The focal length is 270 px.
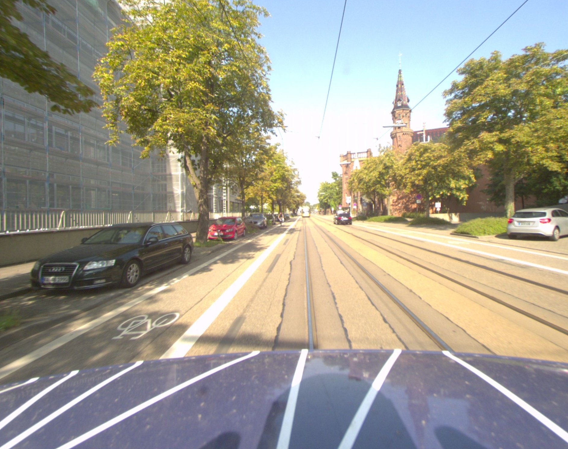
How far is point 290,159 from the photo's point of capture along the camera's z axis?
45.1m

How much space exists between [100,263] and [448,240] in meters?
14.5

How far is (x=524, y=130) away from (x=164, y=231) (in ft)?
58.7

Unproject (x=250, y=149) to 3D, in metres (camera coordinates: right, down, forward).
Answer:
(-2.47, -5.72, 21.07)

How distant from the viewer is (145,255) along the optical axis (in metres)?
7.28

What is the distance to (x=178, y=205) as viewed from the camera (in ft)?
99.5

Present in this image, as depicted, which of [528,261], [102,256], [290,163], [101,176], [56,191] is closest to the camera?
[102,256]

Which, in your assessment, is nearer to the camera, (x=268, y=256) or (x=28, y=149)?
(x=268, y=256)

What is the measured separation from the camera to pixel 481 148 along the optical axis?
13.9m

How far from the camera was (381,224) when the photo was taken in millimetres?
31554

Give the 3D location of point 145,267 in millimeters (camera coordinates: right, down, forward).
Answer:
(-3381, 1046, 7169)

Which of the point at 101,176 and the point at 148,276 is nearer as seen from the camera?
the point at 148,276

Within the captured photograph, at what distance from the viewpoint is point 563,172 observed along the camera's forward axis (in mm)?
14208

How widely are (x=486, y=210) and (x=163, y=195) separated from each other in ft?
153

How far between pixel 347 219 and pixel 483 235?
52.9 feet

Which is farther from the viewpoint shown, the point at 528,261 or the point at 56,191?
the point at 56,191

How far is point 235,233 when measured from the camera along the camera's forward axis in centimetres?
1706

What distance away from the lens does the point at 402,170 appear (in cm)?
2705

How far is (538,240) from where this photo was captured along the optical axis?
1221 centimetres

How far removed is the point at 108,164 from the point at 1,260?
17.7m

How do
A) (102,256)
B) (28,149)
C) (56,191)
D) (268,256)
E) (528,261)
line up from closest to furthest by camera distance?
(102,256)
(528,261)
(268,256)
(28,149)
(56,191)

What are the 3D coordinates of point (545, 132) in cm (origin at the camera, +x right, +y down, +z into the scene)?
(1248, -434, 1192)

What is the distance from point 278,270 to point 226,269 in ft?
5.92
